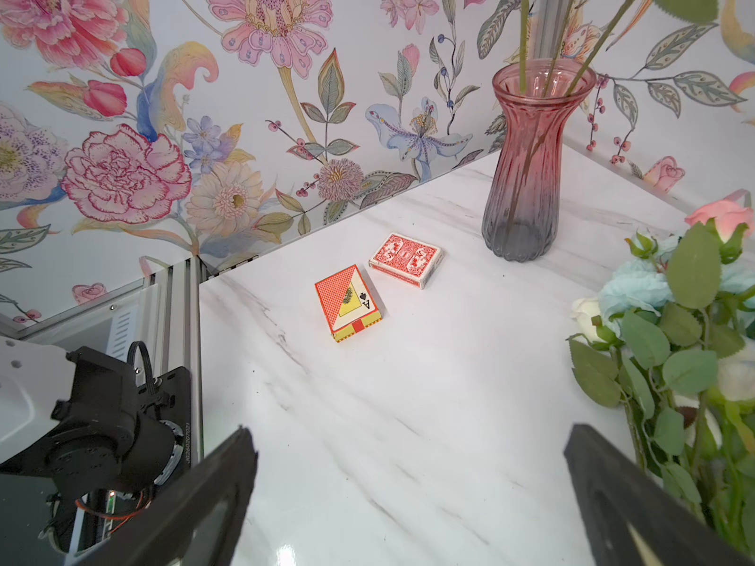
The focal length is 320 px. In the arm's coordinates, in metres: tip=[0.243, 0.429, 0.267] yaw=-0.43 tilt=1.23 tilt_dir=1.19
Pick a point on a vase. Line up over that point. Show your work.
Vase: pixel (524, 195)
Spot straight below the gripper: (446, 547)
Error right in the image ≈ 0.120 m
Error up in the image ≈ 0.296 m
Image right, in the arm's axes = (cos(yaw), sin(yaw)) = (cos(-0.43), sin(-0.43)) = (0.909, -0.417)
Image up, in the arm's axes = (-sin(yaw), cos(yaw)) = (0.417, 0.909)
Move = error right × image right + error up × image up = 0.120 × (0.909, -0.417) + 0.296 × (0.417, 0.909) = (0.233, 0.219) m
New position = tip + move = (0.243, 0.429) + (0.233, 0.219) = (0.476, 0.648) m
Length of the move = √(0.233² + 0.219²) = 0.320 m
Lined up before moving (within 0.02 m)? 0.320 ≥ 0.02, so no
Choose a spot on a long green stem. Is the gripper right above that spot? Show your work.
Long green stem: pixel (581, 71)
Spot straight below the gripper: (446, 547)
Error right in the image ≈ 0.165 m
Error up in the image ≈ 0.319 m
Image right, in the arm's axes = (cos(yaw), sin(yaw)) = (cos(-0.43), sin(-0.43)) = (0.909, -0.417)
Image up, in the arm's axes = (-sin(yaw), cos(yaw)) = (0.417, 0.909)
Move = error right × image right + error up × image up = 0.165 × (0.909, -0.417) + 0.319 × (0.417, 0.909) = (0.283, 0.221) m
New position = tip + move = (0.243, 0.429) + (0.283, 0.221) = (0.526, 0.650) m
Length of the move = √(0.283² + 0.221²) = 0.359 m
Lined up (within 0.02 m)? 0.359 ≥ 0.02, so no
